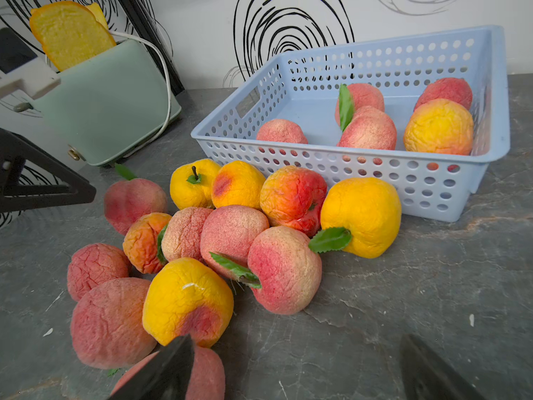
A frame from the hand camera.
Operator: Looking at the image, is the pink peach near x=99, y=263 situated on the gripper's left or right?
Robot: left
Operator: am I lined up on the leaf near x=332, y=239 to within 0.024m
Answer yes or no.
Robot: no
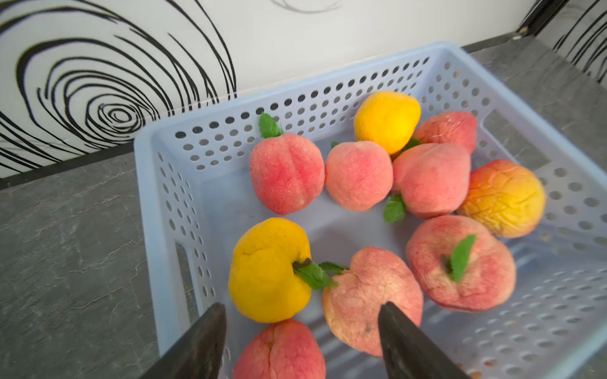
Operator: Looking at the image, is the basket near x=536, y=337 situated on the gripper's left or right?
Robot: right
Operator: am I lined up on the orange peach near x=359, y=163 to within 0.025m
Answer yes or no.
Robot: no
